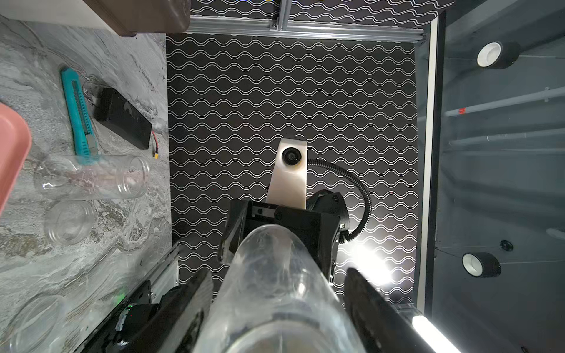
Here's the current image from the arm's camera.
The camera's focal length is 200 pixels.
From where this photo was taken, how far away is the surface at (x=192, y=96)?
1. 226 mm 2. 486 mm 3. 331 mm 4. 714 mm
4
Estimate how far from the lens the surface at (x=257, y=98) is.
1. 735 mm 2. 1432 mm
1
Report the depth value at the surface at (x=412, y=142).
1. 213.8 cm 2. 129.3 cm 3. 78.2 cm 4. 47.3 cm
3
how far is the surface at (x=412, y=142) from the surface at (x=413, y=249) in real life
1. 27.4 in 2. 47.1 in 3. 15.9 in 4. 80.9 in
3
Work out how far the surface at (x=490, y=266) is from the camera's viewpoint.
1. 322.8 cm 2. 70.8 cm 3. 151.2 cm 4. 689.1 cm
3
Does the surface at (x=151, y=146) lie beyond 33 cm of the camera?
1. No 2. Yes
2
